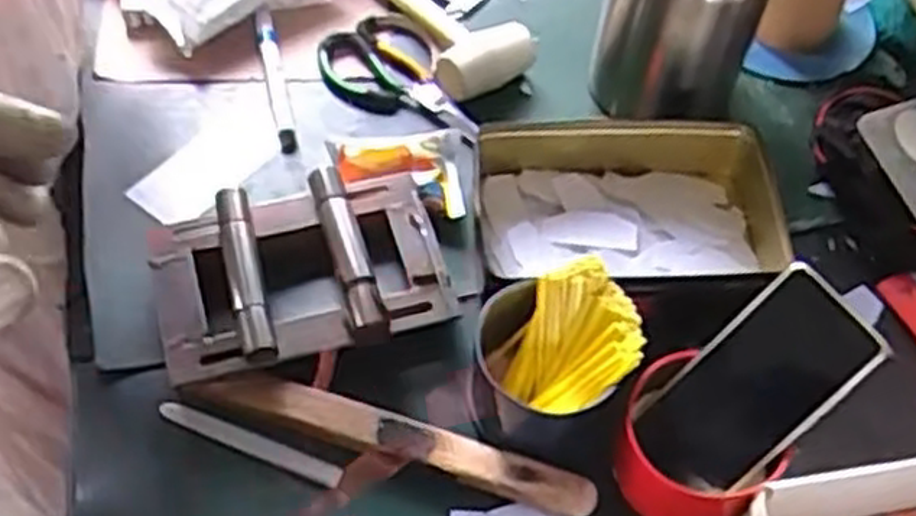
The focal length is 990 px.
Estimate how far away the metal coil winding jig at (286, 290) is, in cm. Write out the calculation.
Edges: (156, 302), (437, 234)
Real size ≈ 20.4 cm
Size in pixels = sqrt((437 - 156)^2 + (302 - 234)^2) = 289 px
Depth = focal length * real size / size in pixels = 990 * 20.4 / 289 = 69.9 cm
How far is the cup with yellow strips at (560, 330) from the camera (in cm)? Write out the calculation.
Edges: (620, 286), (507, 398)
Real size ≈ 10.3 cm
Size in pixels = sqrt((620 - 507)^2 + (398 - 286)^2) = 159 px
Depth = focal length * real size / size in pixels = 990 * 10.3 / 159 = 64.1 cm
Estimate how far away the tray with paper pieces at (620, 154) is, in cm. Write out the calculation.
Edges: (476, 198), (779, 196)
Real size ≈ 23.1 cm
Size in pixels = sqrt((779 - 476)^2 + (198 - 196)^2) = 303 px
Depth = focal length * real size / size in pixels = 990 * 23.1 / 303 = 75.5 cm
